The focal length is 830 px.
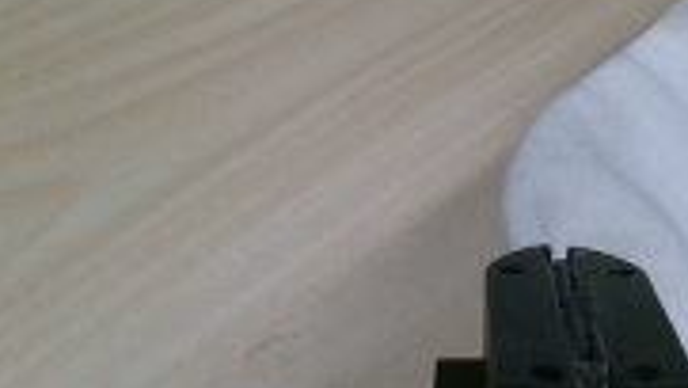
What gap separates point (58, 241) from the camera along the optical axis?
0.193m

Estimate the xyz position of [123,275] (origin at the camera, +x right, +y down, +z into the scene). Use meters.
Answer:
(-0.046, 0.018, 0.188)

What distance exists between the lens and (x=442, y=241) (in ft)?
0.636

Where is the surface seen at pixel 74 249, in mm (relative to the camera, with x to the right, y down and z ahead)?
(-57, 13, 192)

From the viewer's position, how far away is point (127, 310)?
7.23 inches

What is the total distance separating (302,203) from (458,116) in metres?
0.048

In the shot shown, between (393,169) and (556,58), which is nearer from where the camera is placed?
(393,169)

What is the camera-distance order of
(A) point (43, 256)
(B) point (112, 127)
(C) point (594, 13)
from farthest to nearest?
(C) point (594, 13), (B) point (112, 127), (A) point (43, 256)

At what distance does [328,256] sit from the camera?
191 mm

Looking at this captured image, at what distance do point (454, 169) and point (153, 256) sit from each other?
73 millimetres

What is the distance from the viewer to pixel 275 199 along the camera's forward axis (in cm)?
20.0

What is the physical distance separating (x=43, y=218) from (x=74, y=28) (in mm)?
58

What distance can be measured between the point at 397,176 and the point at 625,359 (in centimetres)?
13.3

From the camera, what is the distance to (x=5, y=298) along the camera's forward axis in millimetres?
185

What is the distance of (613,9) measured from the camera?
0.241 metres

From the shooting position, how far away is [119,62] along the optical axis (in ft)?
0.732

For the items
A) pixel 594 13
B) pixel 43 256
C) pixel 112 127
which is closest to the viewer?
pixel 43 256

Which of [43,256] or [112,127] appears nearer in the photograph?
[43,256]

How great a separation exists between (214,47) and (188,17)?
13mm

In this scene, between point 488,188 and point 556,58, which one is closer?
point 488,188

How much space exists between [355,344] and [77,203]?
71 mm

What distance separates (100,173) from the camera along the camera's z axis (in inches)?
8.02

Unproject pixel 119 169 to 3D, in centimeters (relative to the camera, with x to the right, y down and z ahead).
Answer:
(-5.0, -0.5, 20.4)
